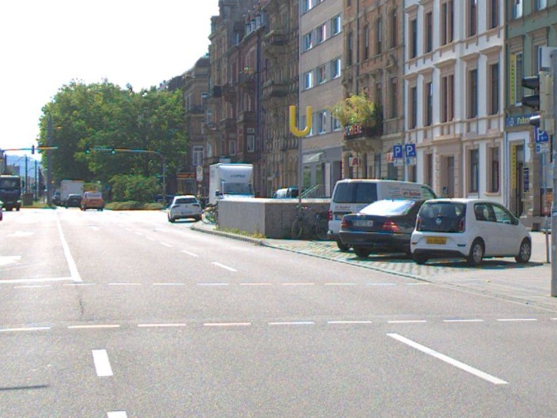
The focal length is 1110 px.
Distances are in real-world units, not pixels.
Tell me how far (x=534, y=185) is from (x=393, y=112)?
19843 mm

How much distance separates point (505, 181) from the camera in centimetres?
4677

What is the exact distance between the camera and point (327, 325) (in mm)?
12643

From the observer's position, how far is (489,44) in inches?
1909

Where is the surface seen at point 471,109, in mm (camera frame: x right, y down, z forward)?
(9001, -4447, 51345)

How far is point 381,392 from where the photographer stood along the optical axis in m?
8.42

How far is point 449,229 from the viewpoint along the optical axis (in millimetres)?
25356

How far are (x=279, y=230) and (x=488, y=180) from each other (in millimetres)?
13038

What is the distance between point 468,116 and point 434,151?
4.90 metres

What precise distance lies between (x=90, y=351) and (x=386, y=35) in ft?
180

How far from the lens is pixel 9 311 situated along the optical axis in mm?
14059

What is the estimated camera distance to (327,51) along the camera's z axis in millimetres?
78111

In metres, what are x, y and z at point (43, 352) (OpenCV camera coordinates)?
(-2.15, 1.26, 10.71)

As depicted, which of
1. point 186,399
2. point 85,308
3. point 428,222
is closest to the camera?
point 186,399

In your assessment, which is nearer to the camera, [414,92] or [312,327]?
[312,327]

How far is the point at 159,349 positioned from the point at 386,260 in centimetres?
1567

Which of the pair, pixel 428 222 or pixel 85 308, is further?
pixel 428 222

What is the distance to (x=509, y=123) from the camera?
1812 inches

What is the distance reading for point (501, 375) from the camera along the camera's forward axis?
29.9 feet

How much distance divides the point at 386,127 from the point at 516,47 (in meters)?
18.6

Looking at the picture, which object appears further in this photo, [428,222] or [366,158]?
[366,158]

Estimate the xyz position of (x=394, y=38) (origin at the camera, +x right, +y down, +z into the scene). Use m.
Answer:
(6.63, -9.34, 62.91)

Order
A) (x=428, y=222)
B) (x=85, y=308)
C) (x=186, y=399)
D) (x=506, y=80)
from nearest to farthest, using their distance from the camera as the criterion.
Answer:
(x=186, y=399) → (x=85, y=308) → (x=428, y=222) → (x=506, y=80)
